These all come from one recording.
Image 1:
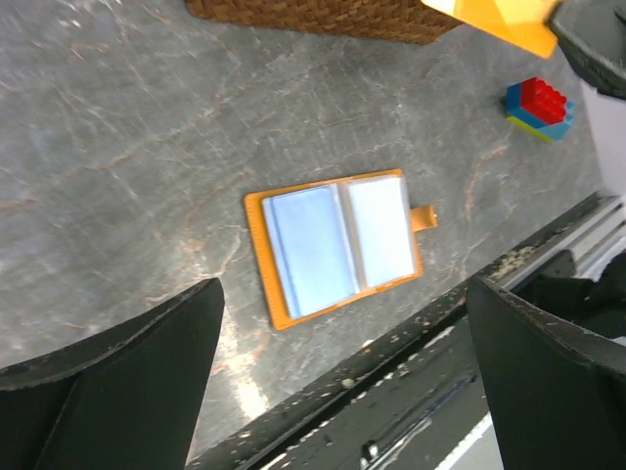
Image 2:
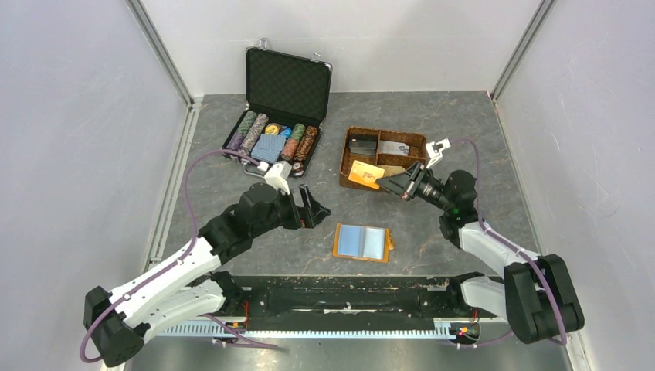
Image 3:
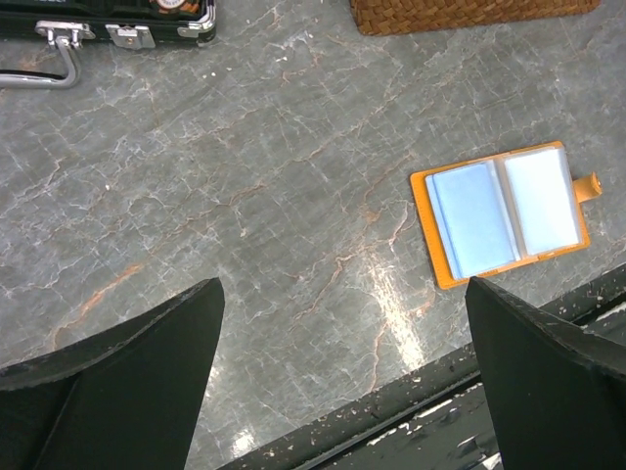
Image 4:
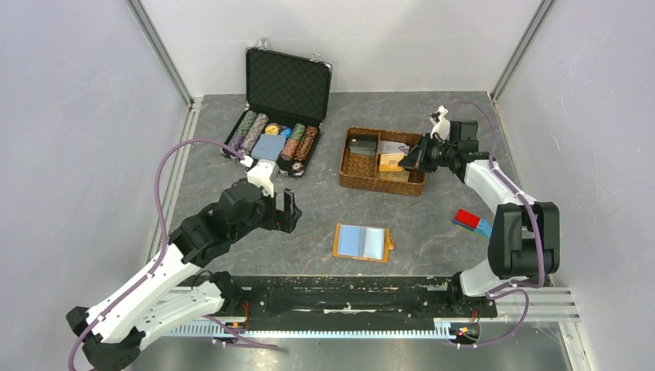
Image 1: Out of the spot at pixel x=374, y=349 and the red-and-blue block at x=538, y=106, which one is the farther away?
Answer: the red-and-blue block at x=538, y=106
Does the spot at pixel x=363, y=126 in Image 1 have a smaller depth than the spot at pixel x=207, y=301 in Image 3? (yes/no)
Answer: no
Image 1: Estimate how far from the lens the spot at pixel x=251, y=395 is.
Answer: ~31.3 cm
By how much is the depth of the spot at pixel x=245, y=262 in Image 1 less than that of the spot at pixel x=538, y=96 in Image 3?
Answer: 7.4 cm
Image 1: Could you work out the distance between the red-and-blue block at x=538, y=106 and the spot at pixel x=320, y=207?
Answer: ~30.3 cm
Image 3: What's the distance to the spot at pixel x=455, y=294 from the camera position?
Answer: ~36.3 cm
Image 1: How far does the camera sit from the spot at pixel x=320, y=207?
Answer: ~34.2 cm
